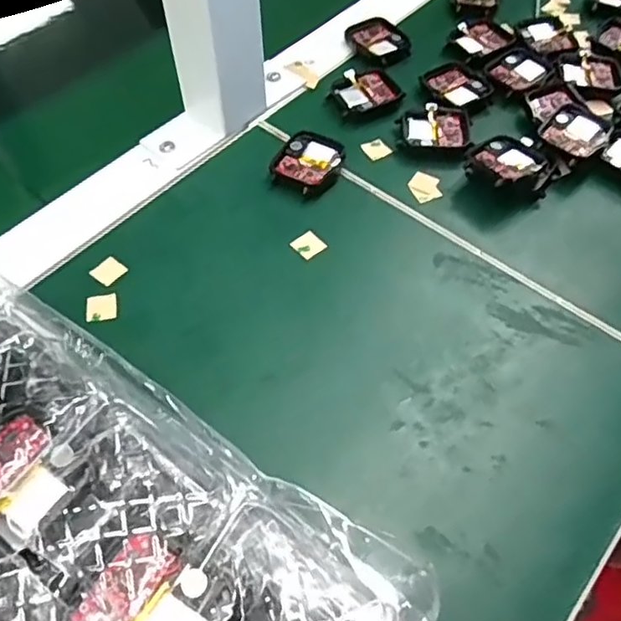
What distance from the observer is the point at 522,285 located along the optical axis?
1.082 feet

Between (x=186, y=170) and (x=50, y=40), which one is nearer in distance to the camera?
(x=186, y=170)

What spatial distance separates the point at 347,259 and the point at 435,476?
12.9 centimetres

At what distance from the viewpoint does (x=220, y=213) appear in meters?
0.362

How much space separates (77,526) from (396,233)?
0.237 meters

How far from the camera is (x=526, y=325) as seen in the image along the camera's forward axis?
0.316 m

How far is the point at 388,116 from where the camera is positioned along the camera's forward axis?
0.401 metres

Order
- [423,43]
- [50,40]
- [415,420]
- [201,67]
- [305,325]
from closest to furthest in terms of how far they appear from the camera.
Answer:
[415,420] → [305,325] → [201,67] → [423,43] → [50,40]

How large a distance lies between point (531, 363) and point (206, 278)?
177 mm

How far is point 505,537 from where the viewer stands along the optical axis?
0.258m

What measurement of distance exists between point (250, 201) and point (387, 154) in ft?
0.309

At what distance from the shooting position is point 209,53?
345mm

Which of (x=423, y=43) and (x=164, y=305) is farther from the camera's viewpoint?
(x=423, y=43)

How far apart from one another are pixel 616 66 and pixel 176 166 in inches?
12.19

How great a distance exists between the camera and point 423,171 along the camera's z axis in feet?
1.245

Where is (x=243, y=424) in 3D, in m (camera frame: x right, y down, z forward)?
(-0.032, 0.054, 0.288)

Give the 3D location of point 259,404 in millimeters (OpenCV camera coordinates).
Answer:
(-25, 46, 295)

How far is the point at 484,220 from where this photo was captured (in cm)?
36.2

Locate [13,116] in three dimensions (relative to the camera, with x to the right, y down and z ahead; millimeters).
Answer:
(-383, -250, 779)

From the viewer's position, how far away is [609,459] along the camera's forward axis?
28.0 cm

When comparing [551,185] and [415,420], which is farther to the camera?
[551,185]

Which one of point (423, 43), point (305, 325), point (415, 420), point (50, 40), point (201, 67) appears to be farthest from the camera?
point (50, 40)

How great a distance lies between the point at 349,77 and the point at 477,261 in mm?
166
